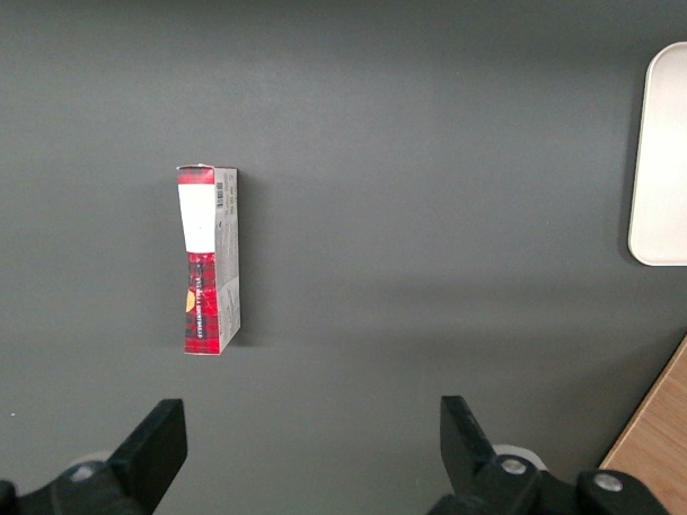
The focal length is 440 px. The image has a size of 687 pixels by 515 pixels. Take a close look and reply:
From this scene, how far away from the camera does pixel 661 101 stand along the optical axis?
20.24 inches

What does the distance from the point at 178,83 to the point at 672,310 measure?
0.676 meters

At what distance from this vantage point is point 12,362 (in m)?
0.561

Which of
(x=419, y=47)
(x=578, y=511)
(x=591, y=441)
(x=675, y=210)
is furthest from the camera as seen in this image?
(x=591, y=441)

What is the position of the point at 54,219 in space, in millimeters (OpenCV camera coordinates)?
(-353, -47, 530)

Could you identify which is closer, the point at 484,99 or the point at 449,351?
the point at 484,99

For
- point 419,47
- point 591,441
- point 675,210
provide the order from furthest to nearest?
1. point 591,441
2. point 675,210
3. point 419,47

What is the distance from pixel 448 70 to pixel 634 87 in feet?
0.723

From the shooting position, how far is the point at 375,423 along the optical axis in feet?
1.918

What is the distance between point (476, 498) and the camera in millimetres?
85

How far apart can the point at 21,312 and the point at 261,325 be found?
0.303m

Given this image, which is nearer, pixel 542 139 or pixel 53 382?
pixel 542 139

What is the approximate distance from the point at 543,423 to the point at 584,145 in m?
0.365

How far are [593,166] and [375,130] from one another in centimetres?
26.9

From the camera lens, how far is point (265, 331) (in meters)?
0.561

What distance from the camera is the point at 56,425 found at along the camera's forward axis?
0.579m

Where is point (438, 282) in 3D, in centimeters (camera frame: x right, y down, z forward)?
(11.9, 3.1, 55.2)

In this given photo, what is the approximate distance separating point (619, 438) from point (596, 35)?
20.03 inches

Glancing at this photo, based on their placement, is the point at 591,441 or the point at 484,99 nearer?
the point at 484,99

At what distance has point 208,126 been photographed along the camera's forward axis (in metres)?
0.515

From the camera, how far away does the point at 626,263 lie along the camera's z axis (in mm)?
552

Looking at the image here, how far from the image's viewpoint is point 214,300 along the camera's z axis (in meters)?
0.458

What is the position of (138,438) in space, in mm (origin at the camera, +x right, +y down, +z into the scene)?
(-54, 48, 114)
